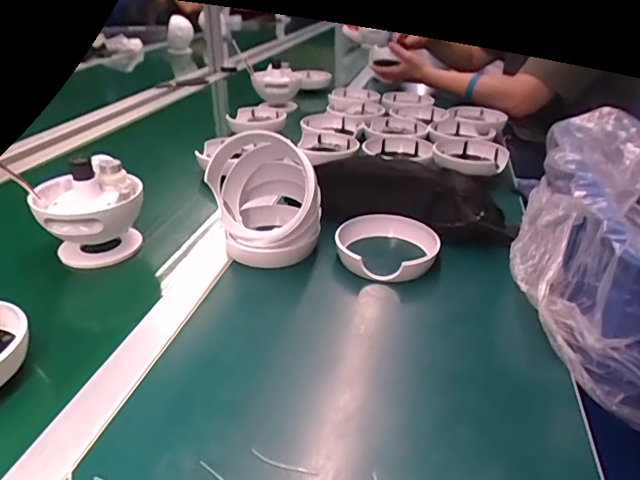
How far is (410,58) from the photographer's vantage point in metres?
1.41

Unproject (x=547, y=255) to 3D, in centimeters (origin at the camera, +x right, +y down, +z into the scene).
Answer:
(21.5, 1.4, 46.6)

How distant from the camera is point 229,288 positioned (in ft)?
1.77

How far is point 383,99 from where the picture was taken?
44.60 inches

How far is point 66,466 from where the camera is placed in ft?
1.09

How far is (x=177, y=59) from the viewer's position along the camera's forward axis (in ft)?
6.79

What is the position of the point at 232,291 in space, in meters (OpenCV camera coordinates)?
(-0.095, 0.056, 0.534)

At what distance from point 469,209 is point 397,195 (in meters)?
0.09

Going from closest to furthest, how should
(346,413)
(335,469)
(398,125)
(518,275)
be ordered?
(335,469) < (346,413) < (518,275) < (398,125)

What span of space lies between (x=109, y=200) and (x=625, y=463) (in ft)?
1.83

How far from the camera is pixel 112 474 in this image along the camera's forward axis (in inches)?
12.91

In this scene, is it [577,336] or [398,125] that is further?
[398,125]

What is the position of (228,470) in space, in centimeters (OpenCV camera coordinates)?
(-6.1, 15.6, 33.2)

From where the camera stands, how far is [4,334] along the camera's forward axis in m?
0.44

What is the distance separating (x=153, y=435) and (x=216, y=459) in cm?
5.3

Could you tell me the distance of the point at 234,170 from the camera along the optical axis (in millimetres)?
593

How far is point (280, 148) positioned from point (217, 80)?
1.24 metres

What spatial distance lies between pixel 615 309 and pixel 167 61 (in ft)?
6.73

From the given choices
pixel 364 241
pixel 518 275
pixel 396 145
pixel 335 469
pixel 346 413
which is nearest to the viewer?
pixel 335 469

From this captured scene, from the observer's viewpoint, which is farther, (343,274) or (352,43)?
(352,43)

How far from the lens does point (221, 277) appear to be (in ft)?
1.79

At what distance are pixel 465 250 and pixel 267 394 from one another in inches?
12.43

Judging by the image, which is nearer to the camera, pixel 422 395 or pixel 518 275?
pixel 422 395
